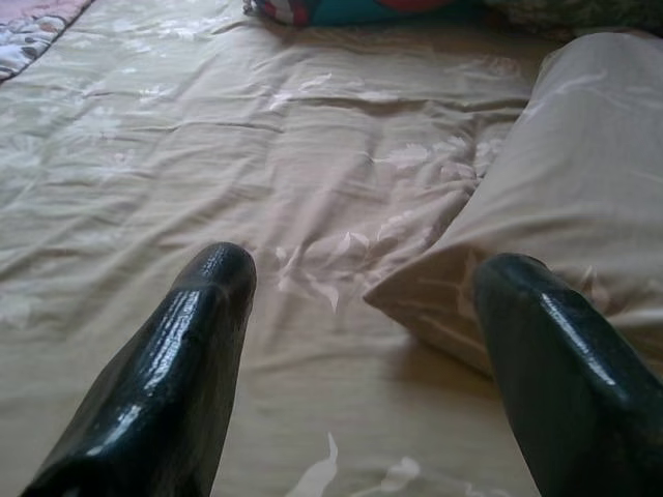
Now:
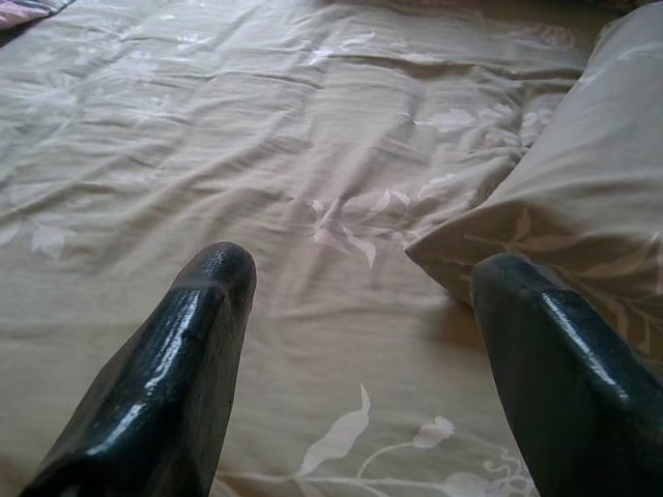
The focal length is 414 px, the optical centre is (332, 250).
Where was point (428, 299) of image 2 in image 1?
[391, 339]
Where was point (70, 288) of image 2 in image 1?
[38, 357]
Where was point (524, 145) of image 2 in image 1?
[478, 176]
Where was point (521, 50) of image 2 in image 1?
[471, 82]
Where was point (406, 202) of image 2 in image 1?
[366, 243]
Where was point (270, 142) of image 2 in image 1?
[233, 191]
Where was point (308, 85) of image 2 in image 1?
[269, 130]
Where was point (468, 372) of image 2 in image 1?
[432, 410]
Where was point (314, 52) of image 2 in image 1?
[274, 96]
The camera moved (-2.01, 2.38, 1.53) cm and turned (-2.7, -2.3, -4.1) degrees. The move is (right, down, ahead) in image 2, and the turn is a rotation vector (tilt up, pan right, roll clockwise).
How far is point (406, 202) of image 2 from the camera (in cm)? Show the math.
Same point in image 1: (366, 243)
Lens distortion: small
Without the rotation = (366, 243) rotated by (2.7, 2.3, 4.1) degrees = (384, 226)
Shift in y = 226 − 202 = 24 px
Pixels from centre = 226 − 250 = -24 px
Depth = (focal length × move down − pixels from centre × move ahead) ÷ shift = (414 × 2.38 − (-24) × 1.53) ÷ 24 = (985.32 − (-36.72)) ÷ 24 = 1022.04 ÷ 24 = 42.6 cm
